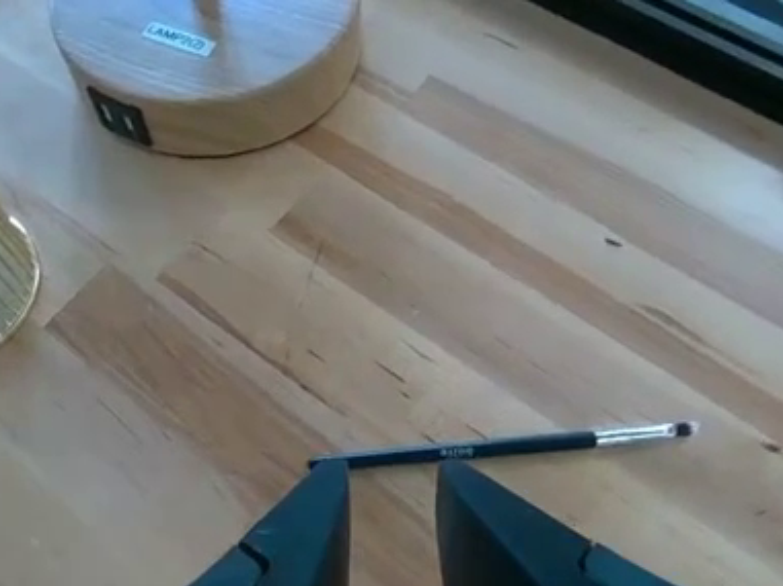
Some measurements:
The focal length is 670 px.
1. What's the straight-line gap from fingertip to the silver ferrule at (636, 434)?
Distance is 17.3 cm.
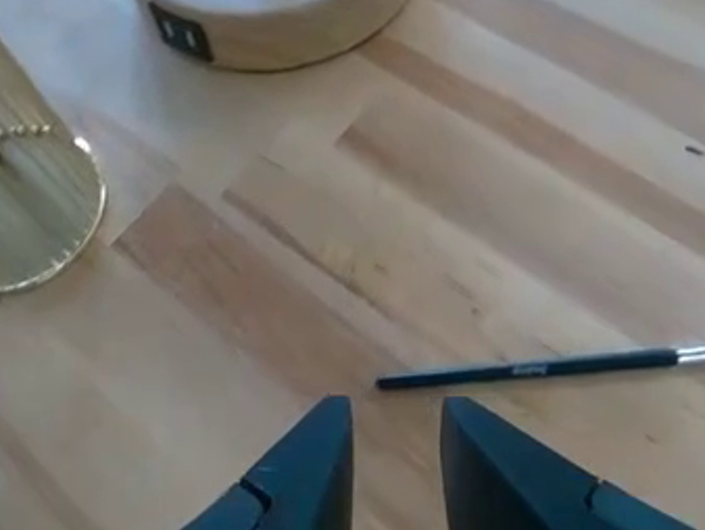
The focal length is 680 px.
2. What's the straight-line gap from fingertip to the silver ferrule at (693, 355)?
Distance is 17.6 cm.
